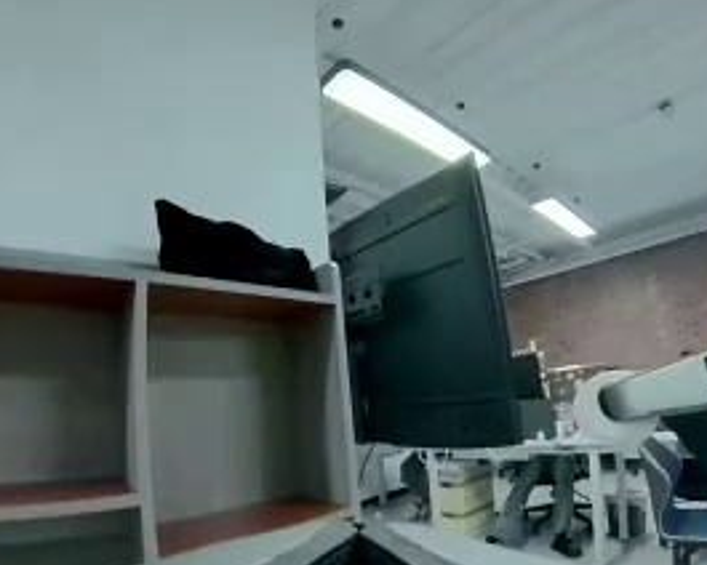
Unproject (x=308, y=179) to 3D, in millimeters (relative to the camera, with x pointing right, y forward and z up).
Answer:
(-86, 752, 197)

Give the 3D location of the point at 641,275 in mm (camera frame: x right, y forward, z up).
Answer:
(3398, 4113, 127)

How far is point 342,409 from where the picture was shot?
52.0 cm

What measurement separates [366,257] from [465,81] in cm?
168.0

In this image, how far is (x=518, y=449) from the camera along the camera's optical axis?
2.173 metres

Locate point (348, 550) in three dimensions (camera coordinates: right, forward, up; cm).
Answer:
(-0.2, 9.0, -7.0)

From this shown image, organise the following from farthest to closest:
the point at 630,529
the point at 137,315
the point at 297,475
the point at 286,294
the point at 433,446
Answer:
the point at 630,529
the point at 433,446
the point at 297,475
the point at 286,294
the point at 137,315

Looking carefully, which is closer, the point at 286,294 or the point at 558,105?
the point at 286,294

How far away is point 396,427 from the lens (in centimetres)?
103.5

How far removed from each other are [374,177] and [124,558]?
117.76 inches

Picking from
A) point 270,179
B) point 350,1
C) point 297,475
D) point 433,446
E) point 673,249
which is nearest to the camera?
point 297,475

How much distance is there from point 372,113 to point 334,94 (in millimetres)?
226

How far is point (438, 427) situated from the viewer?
3.059 feet

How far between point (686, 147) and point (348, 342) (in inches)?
140.66

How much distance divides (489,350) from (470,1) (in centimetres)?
177.8

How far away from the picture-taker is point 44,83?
1.506 ft

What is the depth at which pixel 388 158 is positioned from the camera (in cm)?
288.1

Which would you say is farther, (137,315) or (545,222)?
(545,222)

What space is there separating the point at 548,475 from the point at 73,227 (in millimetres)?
2955

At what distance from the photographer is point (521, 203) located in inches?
129.20

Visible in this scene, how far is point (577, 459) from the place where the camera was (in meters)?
2.412

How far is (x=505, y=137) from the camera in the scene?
2780mm
